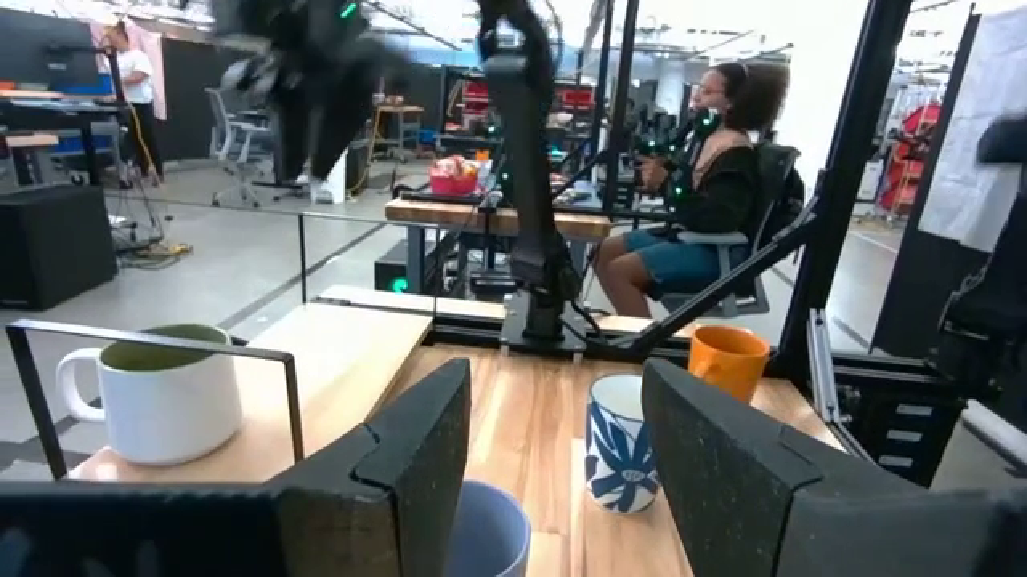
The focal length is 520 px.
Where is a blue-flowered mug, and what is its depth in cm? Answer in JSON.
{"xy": [621, 481], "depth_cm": 46.0}
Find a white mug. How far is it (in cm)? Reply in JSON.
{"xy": [169, 414], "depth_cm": 40.2}
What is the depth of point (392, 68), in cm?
39.9
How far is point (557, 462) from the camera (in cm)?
54.1
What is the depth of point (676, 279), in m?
1.882
